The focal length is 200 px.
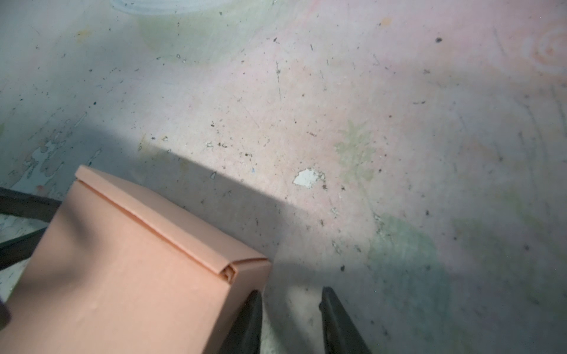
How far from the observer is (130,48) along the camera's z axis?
18.6 cm

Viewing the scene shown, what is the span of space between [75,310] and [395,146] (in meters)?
0.17

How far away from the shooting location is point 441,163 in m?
0.10

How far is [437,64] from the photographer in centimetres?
11.4

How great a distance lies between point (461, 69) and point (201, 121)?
0.532 ft

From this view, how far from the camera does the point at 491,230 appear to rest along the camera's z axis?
0.09 meters

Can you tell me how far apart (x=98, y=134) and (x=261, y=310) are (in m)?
0.19

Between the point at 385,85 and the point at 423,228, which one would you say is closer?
the point at 423,228

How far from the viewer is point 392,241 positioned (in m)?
0.10

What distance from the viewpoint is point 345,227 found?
0.10 metres

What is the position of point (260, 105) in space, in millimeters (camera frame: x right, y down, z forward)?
(-18, -50, 136)

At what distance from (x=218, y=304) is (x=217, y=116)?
0.376 ft

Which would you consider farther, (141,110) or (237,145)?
(141,110)

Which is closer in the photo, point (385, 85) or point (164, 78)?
point (385, 85)

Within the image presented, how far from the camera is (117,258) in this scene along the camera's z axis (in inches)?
3.36

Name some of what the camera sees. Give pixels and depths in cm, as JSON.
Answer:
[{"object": "box wall", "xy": [242, 285], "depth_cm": 7.9}]

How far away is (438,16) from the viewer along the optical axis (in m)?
0.12

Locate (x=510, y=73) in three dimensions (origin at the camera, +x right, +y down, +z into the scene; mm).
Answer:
(115, -55, 104)
